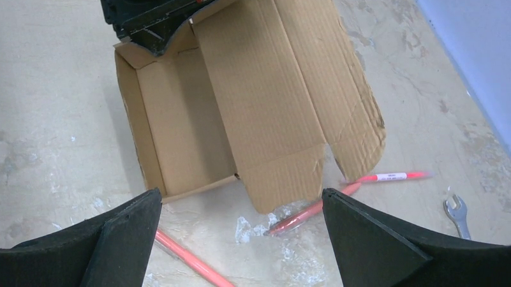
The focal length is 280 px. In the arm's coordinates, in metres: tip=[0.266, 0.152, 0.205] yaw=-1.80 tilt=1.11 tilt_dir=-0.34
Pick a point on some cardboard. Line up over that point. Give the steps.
Cardboard: at (252, 95)
Where the gripper would land: (208, 205)
Offset right in the picture: about 0.029 m
Offset up in the picture: about 0.098 m
Picture right, in the arm's axes = (cos(yaw), sin(yaw)) = (cos(-1.80), sin(-1.80)) = (-0.227, -0.974)
Picture up, in the arm's axes = (-sin(yaw), cos(yaw)) = (0.974, -0.227)
Move = offset right * picture right + offset up * picture up = 0.029 * (-0.227, -0.974) + 0.098 * (0.974, -0.227) = (0.089, -0.050) m
Goal = tip + move = (0.266, 0.152) + (0.089, -0.050) = (0.355, 0.102) m
Length of the move = sqrt(0.089^2 + (-0.050)^2) = 0.102 m
Lined up before the move (within 0.02 m)? 0.102 >= 0.02, so no
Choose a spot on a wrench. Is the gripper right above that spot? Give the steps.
Wrench: at (455, 213)
Where the gripper would land: (208, 205)
Offset right in the picture: about 0.355 m
Offset up in the picture: about -0.009 m
Picture right, in the arm's axes = (cos(yaw), sin(yaw)) = (cos(-1.80), sin(-1.80)) = (-0.227, -0.974)
Picture up, in the arm's axes = (-sin(yaw), cos(yaw)) = (0.974, -0.227)
Move = offset right * picture right + offset up * picture up = 0.355 * (-0.227, -0.974) + (-0.009) * (0.974, -0.227) = (-0.089, -0.344) m
Goal = tip + move = (0.266, 0.152) + (-0.089, -0.344) = (0.177, -0.192) m
Length of the move = sqrt((-0.089)^2 + (-0.344)^2) = 0.355 m
Lined up (within 0.02 m)? 0.355 >= 0.02, so no
